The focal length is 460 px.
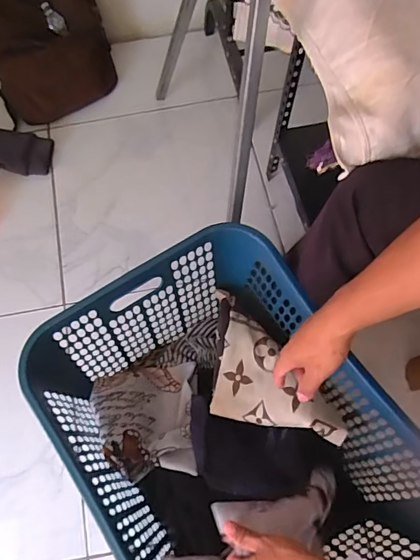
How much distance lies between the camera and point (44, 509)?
0.833m

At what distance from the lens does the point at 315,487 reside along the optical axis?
67.0 cm

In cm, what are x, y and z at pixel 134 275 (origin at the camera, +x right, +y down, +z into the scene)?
(-12.1, -0.4, 69.1)

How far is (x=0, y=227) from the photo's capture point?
1.077m

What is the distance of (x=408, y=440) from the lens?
25.46 inches

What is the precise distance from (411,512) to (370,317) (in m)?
0.391

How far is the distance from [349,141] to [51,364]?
0.599m

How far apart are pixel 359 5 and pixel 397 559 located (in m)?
0.729

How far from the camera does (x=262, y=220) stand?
1.130 meters

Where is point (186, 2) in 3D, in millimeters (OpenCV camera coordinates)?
(-52, -501, 868)

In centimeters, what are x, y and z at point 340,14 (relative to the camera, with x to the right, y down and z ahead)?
(15.4, -32.4, 60.4)

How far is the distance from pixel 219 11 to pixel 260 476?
1.122 meters

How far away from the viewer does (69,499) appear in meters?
0.842

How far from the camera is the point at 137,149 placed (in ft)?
3.962

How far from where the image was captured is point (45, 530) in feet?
2.696

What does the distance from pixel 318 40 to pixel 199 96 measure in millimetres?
675

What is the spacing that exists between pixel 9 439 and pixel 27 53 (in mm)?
912

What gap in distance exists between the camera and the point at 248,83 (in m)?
0.669
